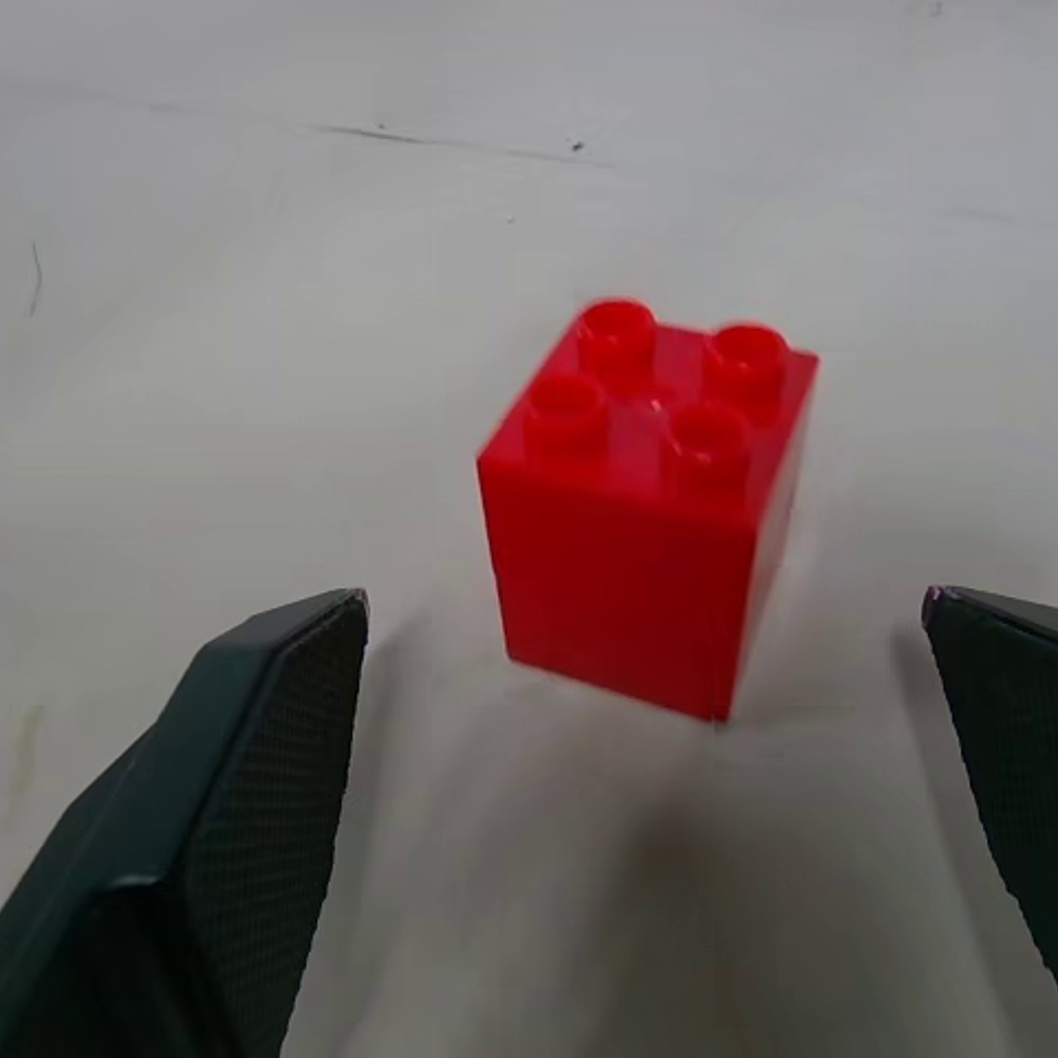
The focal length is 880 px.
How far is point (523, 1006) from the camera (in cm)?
8.7
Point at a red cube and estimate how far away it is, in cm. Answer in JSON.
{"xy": [651, 508], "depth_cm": 8.8}
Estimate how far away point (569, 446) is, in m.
0.090
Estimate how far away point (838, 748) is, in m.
0.105
